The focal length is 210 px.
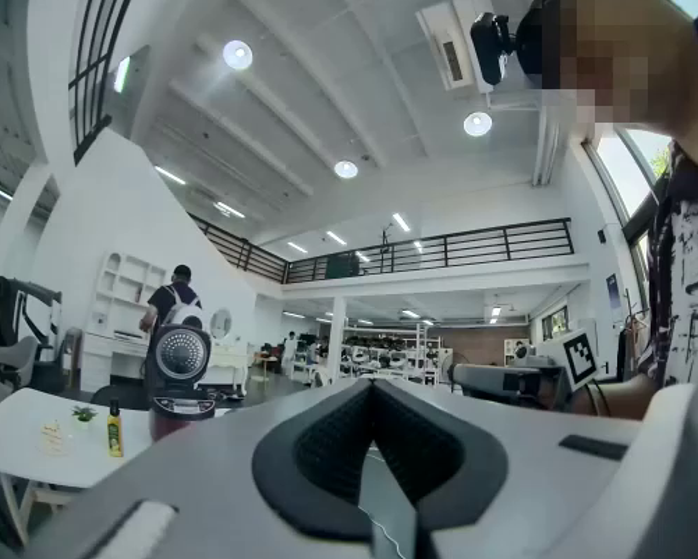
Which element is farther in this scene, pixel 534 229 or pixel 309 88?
pixel 309 88

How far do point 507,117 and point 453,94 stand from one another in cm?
133.1

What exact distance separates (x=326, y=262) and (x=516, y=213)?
5216 mm

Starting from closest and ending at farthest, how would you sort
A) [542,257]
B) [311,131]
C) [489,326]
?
[542,257] → [311,131] → [489,326]

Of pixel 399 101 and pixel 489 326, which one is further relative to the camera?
pixel 489 326

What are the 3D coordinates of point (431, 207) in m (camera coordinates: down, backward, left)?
(-1.852, -4.937, -2.072)

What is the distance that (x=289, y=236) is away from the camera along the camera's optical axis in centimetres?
800.3

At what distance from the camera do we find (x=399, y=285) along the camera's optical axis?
15.101 ft

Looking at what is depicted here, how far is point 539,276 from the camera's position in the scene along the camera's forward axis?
10.032 ft

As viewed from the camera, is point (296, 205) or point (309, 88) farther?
point (296, 205)

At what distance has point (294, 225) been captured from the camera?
7.81m

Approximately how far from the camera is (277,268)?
7054 millimetres

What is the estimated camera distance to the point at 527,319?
21.161ft

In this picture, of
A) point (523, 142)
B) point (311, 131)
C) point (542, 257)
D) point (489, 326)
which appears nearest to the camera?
point (542, 257)

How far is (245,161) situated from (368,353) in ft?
22.47

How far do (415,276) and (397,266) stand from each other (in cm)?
77.2

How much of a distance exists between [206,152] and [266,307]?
5584 mm

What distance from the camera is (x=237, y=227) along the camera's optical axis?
8.90 m

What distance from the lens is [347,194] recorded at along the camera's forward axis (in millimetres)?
6622

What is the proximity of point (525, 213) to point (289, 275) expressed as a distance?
7042mm

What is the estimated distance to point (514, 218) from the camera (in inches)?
144.96

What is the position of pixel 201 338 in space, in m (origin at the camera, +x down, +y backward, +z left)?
(0.277, -0.886, 0.704)

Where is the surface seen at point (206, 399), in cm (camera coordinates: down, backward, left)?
(47.7, -70.2, 57.4)
